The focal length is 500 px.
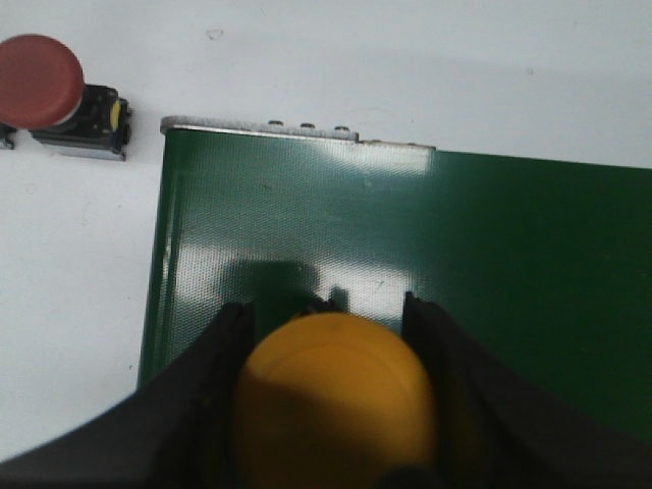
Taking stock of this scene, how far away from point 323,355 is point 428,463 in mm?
28

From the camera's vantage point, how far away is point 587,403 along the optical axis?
19.8 cm

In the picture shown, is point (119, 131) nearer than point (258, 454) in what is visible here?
No

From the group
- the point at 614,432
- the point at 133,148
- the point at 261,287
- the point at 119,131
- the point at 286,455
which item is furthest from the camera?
the point at 133,148

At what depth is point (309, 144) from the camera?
20.3cm

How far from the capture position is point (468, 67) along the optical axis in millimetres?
287

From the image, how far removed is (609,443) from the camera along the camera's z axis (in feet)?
0.22

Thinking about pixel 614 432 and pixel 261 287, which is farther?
pixel 261 287

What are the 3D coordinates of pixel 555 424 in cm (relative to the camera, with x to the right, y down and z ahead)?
(3.3, 2.9, 7.2)

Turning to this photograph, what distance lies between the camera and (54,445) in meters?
0.07

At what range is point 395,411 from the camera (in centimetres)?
9.5

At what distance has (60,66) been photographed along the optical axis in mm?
195

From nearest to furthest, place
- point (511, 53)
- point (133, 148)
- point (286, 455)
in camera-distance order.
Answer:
point (286, 455)
point (133, 148)
point (511, 53)

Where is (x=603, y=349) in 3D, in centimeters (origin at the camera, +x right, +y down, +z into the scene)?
(11.1, 5.1, 20.2)

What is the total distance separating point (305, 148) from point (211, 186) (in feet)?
0.13

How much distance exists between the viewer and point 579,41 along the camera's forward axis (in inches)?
11.61

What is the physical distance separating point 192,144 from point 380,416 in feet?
0.46

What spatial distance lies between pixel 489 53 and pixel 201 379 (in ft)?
0.87

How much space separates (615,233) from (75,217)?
254 mm

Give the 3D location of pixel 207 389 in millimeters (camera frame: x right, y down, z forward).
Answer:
(-20, 29, 86)

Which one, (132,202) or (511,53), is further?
(511,53)

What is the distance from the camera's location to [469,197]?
20.6 centimetres

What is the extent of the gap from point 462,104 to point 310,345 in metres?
0.22
